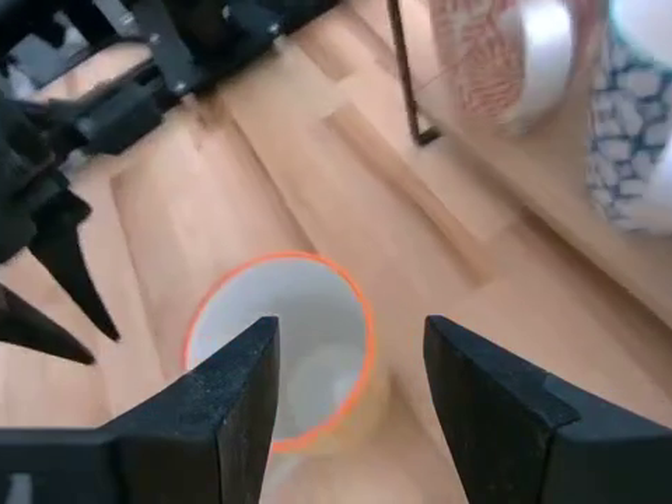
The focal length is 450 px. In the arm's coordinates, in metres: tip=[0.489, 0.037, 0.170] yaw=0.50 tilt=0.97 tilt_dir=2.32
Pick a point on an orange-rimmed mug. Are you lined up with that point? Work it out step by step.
Orange-rimmed mug: at (291, 286)
Where the gripper would land, going straight down: (439, 445)
Error right in the image ≈ -0.053 m
Error up in the image ≈ 0.063 m
Image right, in the arm's axes = (cos(yaw), sin(yaw)) = (cos(0.50), sin(0.50)) = (0.878, 0.479)
Image up, in the arm's axes = (-sin(yaw), cos(yaw)) = (-0.479, 0.878)
Move = error right * image right + error up * image up = -0.053 * (0.878, 0.479) + 0.063 * (-0.479, 0.878) = (-0.077, 0.030) m
Target = tip + move = (0.489, 0.037) + (-0.077, 0.030) = (0.412, 0.067) m
Distance to move = sqrt((-0.077)^2 + 0.030^2) = 0.083 m
Lined up (within 0.02 m)? 0.083 >= 0.02, so no
